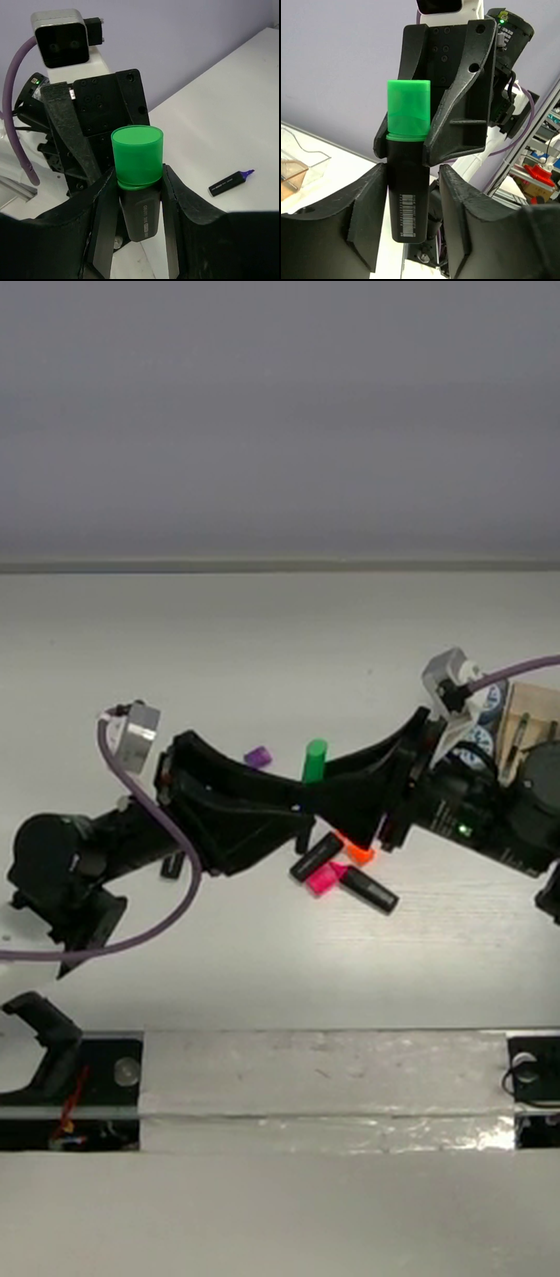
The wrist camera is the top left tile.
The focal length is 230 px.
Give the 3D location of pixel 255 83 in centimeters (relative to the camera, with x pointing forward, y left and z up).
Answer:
(61.5, -31.8, 15.4)

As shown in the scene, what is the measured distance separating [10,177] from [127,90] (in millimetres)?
356

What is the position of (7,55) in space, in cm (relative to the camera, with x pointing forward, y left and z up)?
(56.9, 32.2, 20.3)

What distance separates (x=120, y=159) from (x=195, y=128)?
530 mm

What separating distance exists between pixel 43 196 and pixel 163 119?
0.46 m

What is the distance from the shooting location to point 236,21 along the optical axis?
71.2 centimetres

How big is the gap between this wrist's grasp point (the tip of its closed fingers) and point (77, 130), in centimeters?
5.9

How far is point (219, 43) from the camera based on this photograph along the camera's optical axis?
0.74 m

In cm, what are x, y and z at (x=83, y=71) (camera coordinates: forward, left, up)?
(20.5, 4.9, 6.0)

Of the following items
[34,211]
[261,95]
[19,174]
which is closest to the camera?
[19,174]

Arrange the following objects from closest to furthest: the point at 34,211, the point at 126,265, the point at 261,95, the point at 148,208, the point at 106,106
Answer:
the point at 148,208 < the point at 106,106 < the point at 126,265 < the point at 261,95 < the point at 34,211

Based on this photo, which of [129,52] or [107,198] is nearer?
[107,198]

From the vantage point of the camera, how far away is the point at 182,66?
74.6 centimetres

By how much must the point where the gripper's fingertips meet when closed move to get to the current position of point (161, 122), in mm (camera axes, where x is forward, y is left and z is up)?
(548, -67, 70)

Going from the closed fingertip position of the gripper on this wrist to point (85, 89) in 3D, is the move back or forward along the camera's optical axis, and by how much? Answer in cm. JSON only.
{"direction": "forward", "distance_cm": 4.0}

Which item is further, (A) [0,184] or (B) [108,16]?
(A) [0,184]

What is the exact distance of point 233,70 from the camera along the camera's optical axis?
2.269 ft

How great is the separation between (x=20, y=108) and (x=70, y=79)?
0.341 ft

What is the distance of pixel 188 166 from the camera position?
0.55m

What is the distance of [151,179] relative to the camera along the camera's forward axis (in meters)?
0.12

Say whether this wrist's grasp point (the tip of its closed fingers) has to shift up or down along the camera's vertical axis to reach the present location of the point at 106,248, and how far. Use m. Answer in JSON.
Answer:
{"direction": "down", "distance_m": 0.022}

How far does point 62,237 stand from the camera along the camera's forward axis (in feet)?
0.15

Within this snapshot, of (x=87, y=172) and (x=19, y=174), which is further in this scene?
(x=19, y=174)

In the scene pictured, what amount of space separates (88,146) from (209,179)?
15.40 inches

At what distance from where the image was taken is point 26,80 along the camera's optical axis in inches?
23.74

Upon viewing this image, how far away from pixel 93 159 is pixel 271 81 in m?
0.59

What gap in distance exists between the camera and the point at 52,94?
178 millimetres
